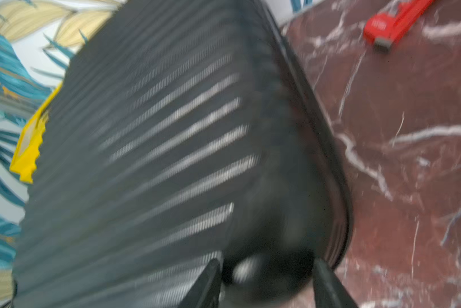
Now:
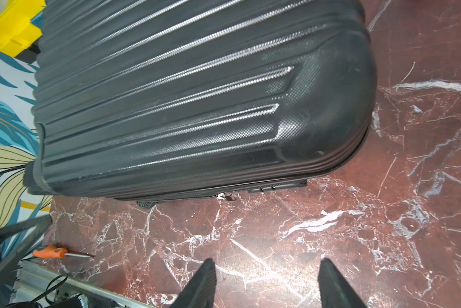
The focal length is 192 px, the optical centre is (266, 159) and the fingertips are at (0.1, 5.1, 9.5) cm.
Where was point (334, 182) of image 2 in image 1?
[354, 264]
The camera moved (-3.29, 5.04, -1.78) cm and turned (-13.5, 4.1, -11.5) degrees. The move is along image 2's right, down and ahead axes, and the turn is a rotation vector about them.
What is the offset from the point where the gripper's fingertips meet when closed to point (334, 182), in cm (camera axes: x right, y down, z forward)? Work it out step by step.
Same point in image 1: (354, 264)
Lens distortion: small, but non-square pixels can throw off triangulation
Estimated depth ≈ 30.2 cm
Right of the camera ≈ 10.8 cm
Down from the camera ≈ 3.4 cm
Offset = (right, down, depth) - fingertips = (10.8, 3.4, 30.2) - (0.1, 5.1, 9.5) = (10.7, -1.7, 20.7) cm
Is that point where the fingertips would close? no
